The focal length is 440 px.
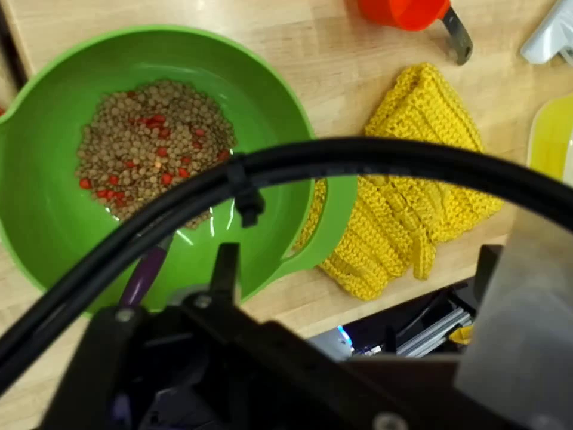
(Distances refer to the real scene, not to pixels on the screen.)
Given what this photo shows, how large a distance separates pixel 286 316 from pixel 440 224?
176 millimetres

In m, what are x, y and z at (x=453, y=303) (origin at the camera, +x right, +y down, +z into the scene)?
(0.306, 0.162, 0.807)

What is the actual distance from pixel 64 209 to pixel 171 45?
0.14m

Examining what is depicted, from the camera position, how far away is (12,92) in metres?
0.28

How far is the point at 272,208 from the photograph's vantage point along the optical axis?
0.34 metres

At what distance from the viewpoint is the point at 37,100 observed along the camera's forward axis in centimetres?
23.2

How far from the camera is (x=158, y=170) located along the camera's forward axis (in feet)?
1.06

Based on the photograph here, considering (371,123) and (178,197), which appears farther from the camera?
(371,123)

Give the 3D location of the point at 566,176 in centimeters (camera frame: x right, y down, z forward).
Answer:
(28.6, -3.9, 45.1)

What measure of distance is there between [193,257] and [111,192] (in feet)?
0.26

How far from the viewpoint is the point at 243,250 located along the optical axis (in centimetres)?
34.2

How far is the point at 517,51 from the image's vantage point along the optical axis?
1.409ft

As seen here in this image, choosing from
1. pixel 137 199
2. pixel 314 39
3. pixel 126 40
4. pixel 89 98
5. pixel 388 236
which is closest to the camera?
pixel 126 40

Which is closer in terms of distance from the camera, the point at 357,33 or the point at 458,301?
the point at 357,33

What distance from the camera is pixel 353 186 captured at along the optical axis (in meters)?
0.32

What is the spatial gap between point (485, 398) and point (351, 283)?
0.34 metres

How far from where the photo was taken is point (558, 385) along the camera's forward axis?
79 mm
